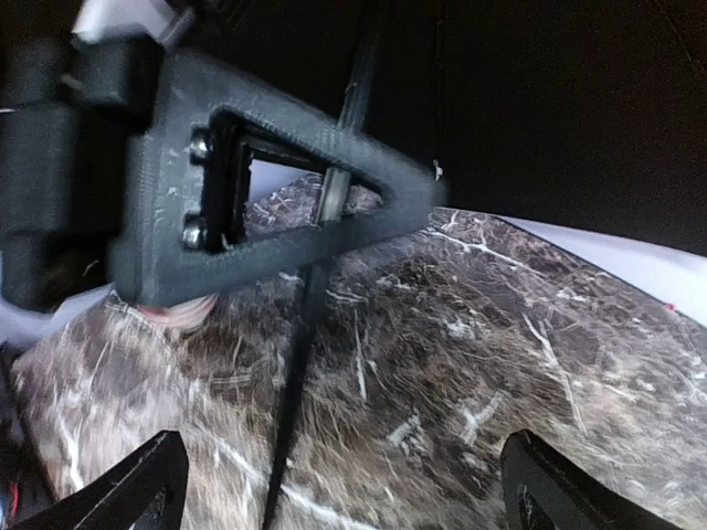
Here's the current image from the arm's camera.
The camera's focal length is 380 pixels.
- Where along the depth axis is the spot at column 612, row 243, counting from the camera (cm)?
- Depth: 48.3cm.
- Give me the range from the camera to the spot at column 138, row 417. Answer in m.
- 0.343m from the camera.
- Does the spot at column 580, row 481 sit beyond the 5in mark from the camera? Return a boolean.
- False
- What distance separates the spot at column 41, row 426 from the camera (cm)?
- About 31.9cm.
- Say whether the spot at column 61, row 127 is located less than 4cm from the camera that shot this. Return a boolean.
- False
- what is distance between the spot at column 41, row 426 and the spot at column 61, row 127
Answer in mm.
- It comes to 449mm.
